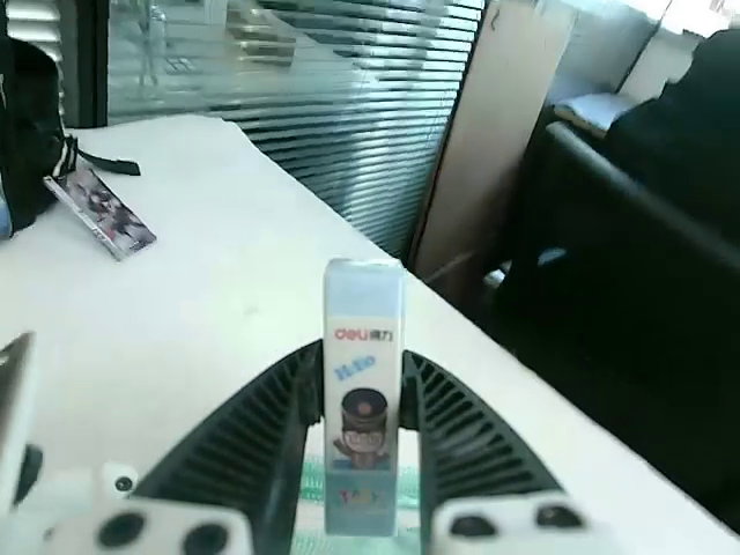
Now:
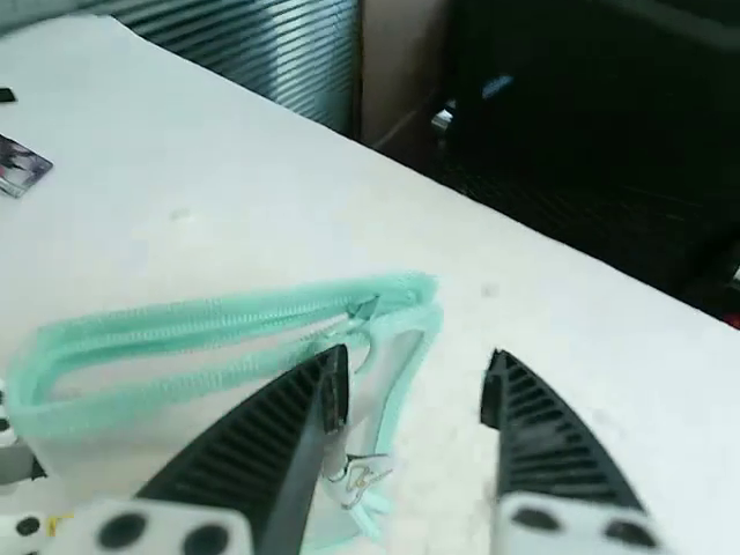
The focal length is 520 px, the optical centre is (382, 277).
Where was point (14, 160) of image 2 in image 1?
[127, 228]
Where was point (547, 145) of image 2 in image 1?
[592, 320]
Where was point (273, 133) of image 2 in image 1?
[348, 254]
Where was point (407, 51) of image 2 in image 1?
[471, 200]
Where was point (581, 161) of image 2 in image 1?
[622, 342]
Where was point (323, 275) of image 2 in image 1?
hidden
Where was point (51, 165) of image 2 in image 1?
[154, 239]
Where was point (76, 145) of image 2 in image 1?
[180, 226]
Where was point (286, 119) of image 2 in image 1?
[361, 244]
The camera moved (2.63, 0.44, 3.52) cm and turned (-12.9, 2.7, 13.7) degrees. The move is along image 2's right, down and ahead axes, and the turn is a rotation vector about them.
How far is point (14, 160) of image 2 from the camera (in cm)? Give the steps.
Same point in image 1: (127, 228)
Lens distortion: small
Corrected for the turn = (127, 228) rotated by (12.9, -2.7, -13.7) degrees = (67, 174)
Disparity in x = 67 - 14 = 53 px
Pixels from centre = 67 - 382 = -315 px
Depth = (focal length * move right - pixels from centre * move ahead) / disparity = (520 * 2.63 - (-315) * 3.52) / 53 = (1367.6 - (-1108.8)) / 53 = 2476.4 / 53 = 46.7 cm
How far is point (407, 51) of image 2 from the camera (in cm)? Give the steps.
Same point in image 1: (471, 200)
Lens distortion: small
Corrected for the turn = (471, 200) rotated by (12.9, -2.7, -13.7) degrees = (415, 58)
Disparity in x = 415 - 407 = 8 px, too small to triangulate
Estimated depth: about 157.6 cm
